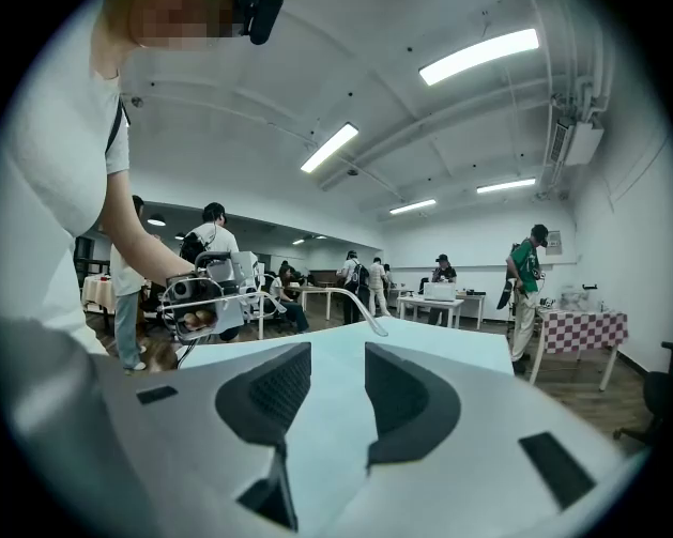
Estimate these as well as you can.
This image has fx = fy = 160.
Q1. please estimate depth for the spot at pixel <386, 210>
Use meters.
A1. 4.77 meters

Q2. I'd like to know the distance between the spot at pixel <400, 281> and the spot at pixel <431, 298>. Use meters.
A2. 2.76 meters

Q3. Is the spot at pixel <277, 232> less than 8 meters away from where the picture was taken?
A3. Yep

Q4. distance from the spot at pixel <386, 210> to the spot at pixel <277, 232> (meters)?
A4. 3.49 meters

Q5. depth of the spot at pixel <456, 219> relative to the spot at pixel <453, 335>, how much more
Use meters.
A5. 2.87 meters

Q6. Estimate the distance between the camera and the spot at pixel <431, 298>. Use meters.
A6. 2.06 meters

